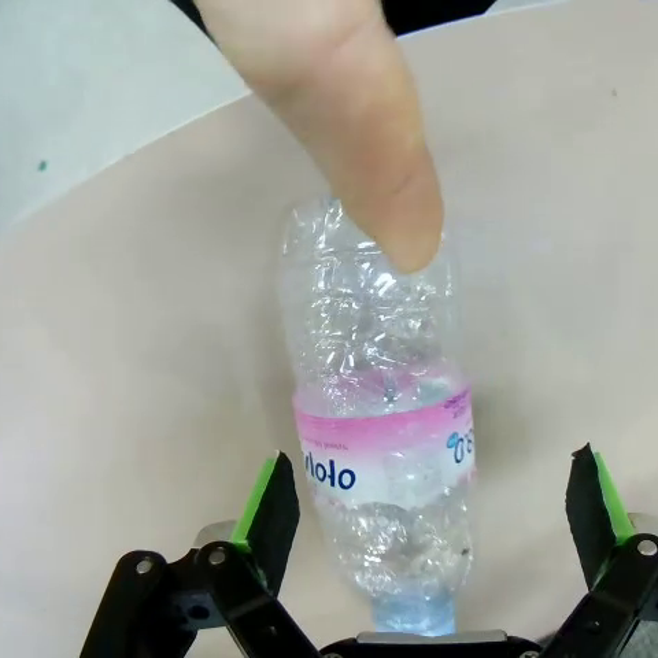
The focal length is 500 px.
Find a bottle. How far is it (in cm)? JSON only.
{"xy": [380, 396], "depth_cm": 13.3}
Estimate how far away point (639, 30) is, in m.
0.175
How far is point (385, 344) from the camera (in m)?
0.134
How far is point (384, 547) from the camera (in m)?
0.143
